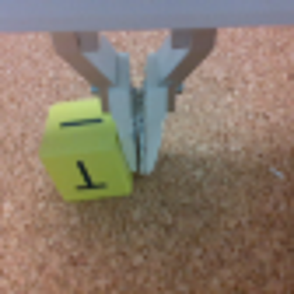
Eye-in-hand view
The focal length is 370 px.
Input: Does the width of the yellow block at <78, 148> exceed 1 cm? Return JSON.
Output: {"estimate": true}
